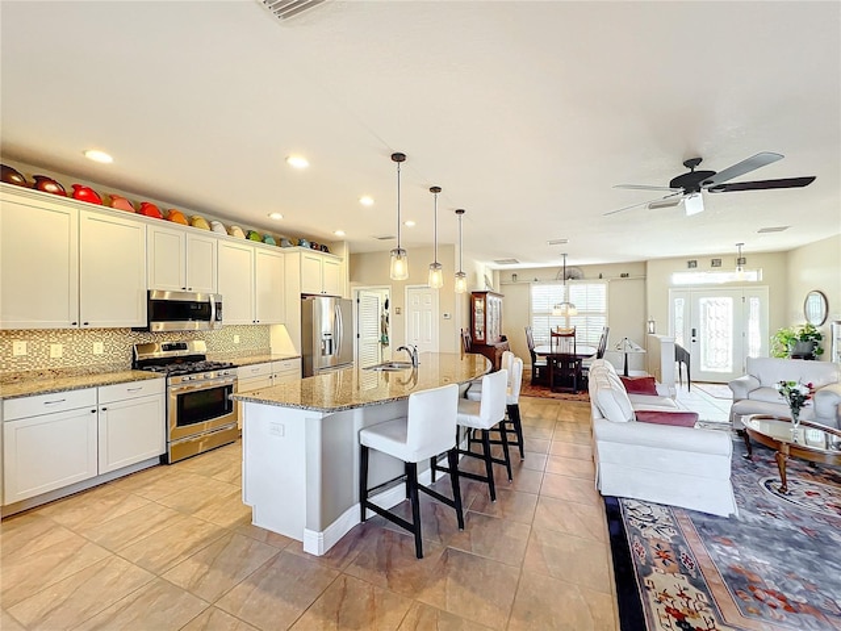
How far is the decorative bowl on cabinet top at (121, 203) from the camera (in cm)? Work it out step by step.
Opposite edges: (108, 200), (134, 208)
Real size ≈ 25.8 cm
Apparent size = √((134 − 108)² + (208 − 200)²) = 27 px
Focal length ≈ 360 px
Depth = focal length × real size / apparent size = 360 × 25.8 / 27 = 344.0 cm
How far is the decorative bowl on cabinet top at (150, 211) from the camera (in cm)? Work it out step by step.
Opposite edges: (137, 208), (163, 215)
Real size ≈ 26.5 cm
Apparent size = √((163 − 137)² + (215 − 208)²) = 27 px
Depth = focal length × real size / apparent size = 360 × 26.5 / 27 = 353.3 cm
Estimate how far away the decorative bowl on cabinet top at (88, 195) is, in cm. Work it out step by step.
Opposite edges: (71, 192), (102, 199)
Real size ≈ 27.5 cm
Apparent size = √((102 − 71)² + (199 − 192)²) = 32 px
Depth = focal length × real size / apparent size = 360 × 27.5 / 32 = 309.4 cm
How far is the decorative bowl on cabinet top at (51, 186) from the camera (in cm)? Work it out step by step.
Opposite edges: (32, 183), (66, 191)
Real size ≈ 28.3 cm
Apparent size = √((66 − 32)² + (191 − 183)²) = 35 px
Depth = focal length × real size / apparent size = 360 × 28.3 / 35 = 291.1 cm
